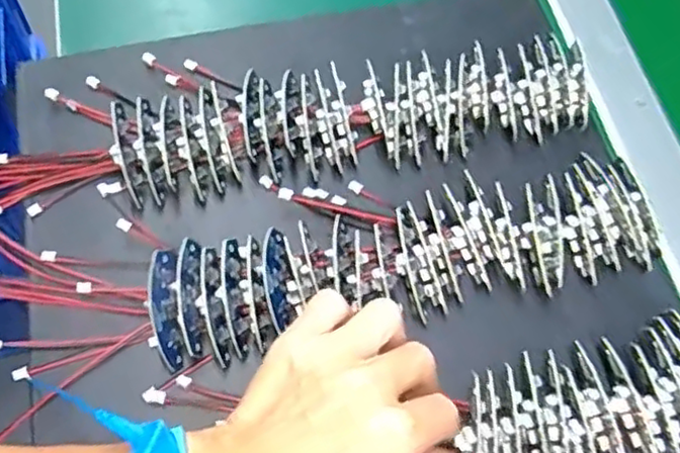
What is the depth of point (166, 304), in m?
0.359
